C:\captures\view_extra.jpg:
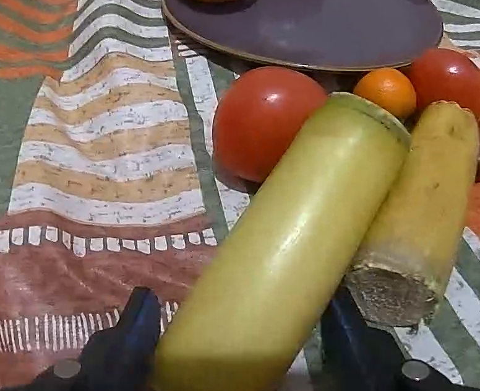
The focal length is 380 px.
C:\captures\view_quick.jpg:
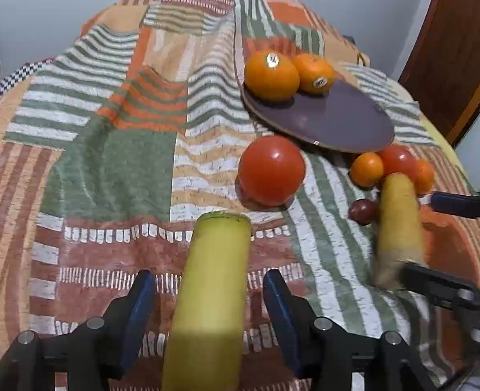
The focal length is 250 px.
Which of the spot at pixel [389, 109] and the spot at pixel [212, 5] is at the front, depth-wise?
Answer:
spot at pixel [389, 109]
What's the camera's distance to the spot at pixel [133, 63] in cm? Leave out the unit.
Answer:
31.1
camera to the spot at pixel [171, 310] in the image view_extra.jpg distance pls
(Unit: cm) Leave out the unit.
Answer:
12.4
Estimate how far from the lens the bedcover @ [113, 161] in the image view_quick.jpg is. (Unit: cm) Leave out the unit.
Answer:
18.3
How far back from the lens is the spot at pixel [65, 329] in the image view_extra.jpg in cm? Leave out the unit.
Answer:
11.4
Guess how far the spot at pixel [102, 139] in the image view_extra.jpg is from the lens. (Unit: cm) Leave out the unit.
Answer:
16.5
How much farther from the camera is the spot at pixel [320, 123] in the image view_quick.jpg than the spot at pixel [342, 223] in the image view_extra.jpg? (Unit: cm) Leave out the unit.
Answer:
16.4
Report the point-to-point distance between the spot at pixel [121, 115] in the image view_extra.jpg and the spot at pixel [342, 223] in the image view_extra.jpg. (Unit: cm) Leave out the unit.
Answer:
11.7
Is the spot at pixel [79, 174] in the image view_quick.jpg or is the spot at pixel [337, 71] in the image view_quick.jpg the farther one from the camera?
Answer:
spot at pixel [337, 71] in the image view_quick.jpg
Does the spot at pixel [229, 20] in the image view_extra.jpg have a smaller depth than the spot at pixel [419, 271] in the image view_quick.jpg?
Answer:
no
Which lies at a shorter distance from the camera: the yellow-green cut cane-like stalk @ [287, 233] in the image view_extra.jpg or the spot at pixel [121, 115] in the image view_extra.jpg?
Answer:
yellow-green cut cane-like stalk @ [287, 233] in the image view_extra.jpg
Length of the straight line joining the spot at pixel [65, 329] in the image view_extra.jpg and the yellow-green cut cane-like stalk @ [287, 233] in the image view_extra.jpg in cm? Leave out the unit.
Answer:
8.1
